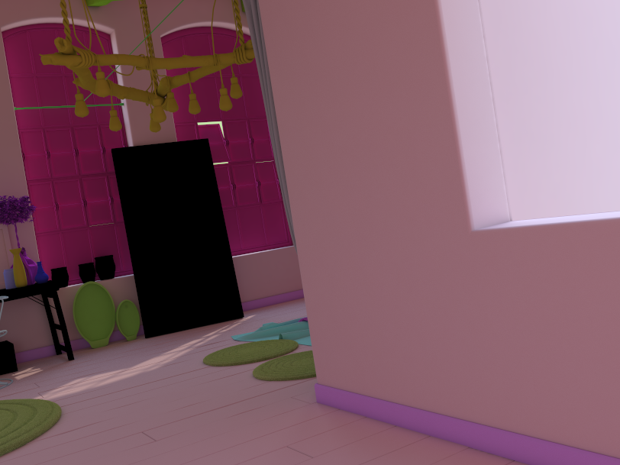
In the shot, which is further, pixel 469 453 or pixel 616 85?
pixel 616 85

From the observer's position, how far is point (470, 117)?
2.75 m

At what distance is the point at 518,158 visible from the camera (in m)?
2.99

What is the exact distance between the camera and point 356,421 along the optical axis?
3484 millimetres

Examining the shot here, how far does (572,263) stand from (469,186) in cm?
56

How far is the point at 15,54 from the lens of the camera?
765 cm

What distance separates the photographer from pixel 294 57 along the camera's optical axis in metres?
3.65

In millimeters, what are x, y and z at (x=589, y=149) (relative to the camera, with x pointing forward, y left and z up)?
(3259, -1361, 405)

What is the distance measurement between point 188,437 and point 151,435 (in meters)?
0.27

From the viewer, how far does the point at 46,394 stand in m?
5.41

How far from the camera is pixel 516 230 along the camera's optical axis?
2.51 m

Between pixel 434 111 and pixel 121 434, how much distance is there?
2.57 meters

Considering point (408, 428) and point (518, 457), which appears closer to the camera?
point (518, 457)

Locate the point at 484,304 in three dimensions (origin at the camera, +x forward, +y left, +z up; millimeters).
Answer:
(2708, -702, -289)

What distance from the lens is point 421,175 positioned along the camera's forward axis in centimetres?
292

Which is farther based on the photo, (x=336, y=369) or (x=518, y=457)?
(x=336, y=369)

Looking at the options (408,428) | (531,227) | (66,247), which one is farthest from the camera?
(66,247)

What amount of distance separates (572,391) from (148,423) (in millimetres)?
2601

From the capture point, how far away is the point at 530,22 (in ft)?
10.1

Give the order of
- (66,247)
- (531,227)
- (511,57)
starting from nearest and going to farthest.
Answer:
1. (531,227)
2. (511,57)
3. (66,247)

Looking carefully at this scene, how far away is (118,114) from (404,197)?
19.6 feet

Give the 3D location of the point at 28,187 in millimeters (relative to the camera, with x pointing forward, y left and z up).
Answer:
(7624, 3132, 502)

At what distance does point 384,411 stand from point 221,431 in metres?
0.92
